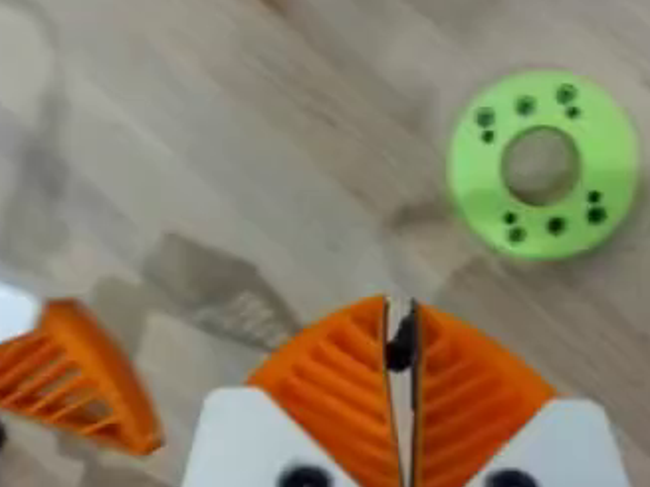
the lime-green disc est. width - 8.7 centimetres
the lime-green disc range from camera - 34.0 centimetres
